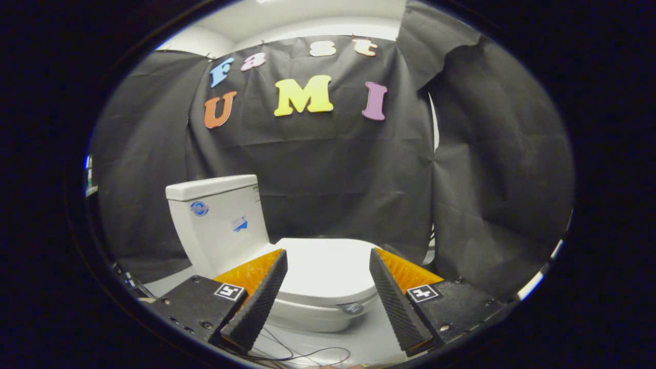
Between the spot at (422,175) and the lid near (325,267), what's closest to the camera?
lid near (325,267)
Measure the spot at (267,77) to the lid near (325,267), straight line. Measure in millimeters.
1295
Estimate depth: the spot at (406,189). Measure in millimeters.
898
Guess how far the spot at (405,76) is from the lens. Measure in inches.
31.3
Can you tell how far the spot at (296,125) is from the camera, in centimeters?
90.1
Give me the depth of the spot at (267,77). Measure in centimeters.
83.9
